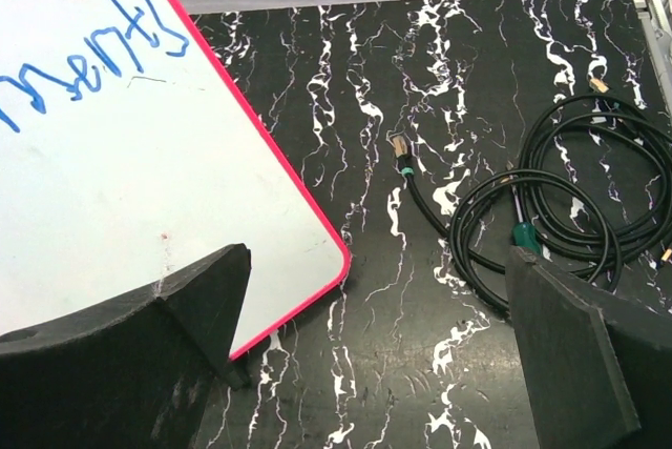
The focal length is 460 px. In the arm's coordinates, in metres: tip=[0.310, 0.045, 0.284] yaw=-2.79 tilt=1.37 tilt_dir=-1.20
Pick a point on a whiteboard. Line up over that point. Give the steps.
Whiteboard: at (124, 172)
Going straight down, the gripper lands at: (422, 372)
Gap right in the image ≈ -0.185 m
Gap up in the image ≈ 0.107 m
Image right, in the arm's axes = (cos(yaw), sin(yaw)) = (cos(-2.79), sin(-2.79)) = (-0.939, -0.344)
Image up, in the arm's axes = (-sin(yaw), cos(yaw)) = (0.344, -0.939)
Move = gap right · image right + gap up · image up = -0.185 · (-0.939, -0.344) + 0.107 · (0.344, -0.939) = (0.211, -0.037) m
New position = tip + move = (0.310, 0.045) + (0.211, -0.037) = (0.521, 0.008) m
Distance to move = √(0.211² + (-0.037)²) = 0.214 m
Lined up to begin with (within 0.02 m)? 0.214 ≥ 0.02, so no
